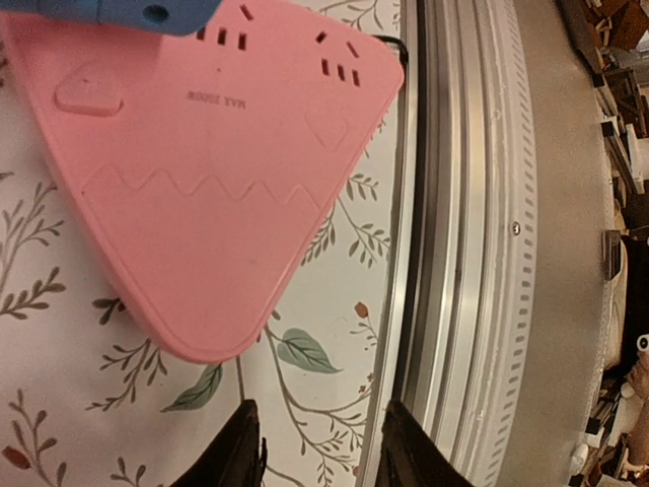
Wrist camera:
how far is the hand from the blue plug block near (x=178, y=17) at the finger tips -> The distance separating the blue plug block near (x=178, y=17) from the fingertips is 4.3 in.
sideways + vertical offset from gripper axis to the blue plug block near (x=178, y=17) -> To center the blue plug block near (x=178, y=17) on the tool axis, the gripper moves 1.2 in left and 4.1 in up.
